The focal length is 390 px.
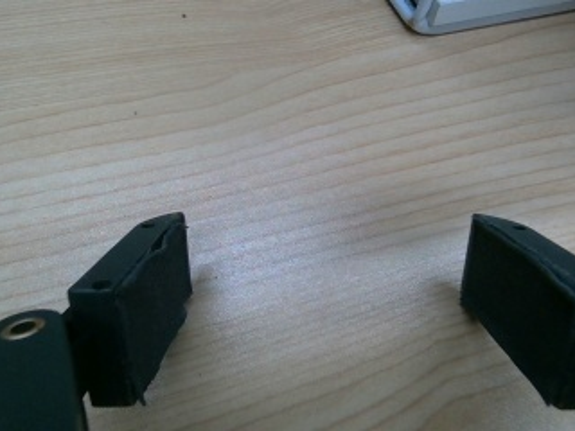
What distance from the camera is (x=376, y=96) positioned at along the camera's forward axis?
139 millimetres

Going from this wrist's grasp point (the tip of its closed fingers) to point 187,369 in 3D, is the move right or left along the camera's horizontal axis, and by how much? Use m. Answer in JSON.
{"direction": "left", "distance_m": 0.034}

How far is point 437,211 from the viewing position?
11.7 cm

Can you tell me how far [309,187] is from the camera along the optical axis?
0.396 ft

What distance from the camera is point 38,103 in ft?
0.45

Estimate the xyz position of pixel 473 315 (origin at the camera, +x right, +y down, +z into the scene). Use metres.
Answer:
(0.048, 0.026, 0.101)

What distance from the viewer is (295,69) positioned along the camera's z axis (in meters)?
0.15

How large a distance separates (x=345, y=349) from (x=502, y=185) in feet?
0.23

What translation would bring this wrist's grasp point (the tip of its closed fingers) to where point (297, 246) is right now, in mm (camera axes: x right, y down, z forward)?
(-7, 1, -2)

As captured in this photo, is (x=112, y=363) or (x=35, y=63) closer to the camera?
(x=112, y=363)

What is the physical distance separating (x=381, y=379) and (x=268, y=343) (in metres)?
0.03

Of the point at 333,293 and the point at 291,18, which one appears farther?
the point at 291,18

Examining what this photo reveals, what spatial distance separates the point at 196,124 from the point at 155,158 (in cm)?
1.9

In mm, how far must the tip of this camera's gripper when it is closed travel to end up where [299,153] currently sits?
31

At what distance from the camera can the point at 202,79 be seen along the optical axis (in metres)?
0.14

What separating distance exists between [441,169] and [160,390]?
0.335ft

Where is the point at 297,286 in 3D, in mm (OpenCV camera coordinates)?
(3, 19, 105)

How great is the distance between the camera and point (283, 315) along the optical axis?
0.10 m

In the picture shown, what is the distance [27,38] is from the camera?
155mm

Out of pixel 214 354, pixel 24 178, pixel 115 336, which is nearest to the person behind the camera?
pixel 115 336

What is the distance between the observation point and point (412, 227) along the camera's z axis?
114 millimetres

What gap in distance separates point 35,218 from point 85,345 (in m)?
0.07

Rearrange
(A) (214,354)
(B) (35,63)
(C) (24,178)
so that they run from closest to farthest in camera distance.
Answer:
1. (A) (214,354)
2. (C) (24,178)
3. (B) (35,63)

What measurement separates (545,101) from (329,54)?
0.08m

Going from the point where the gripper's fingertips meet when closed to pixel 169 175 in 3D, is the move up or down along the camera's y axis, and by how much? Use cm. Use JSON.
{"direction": "up", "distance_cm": 2.0}

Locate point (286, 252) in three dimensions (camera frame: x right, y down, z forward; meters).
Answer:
(0.000, 0.010, 0.110)
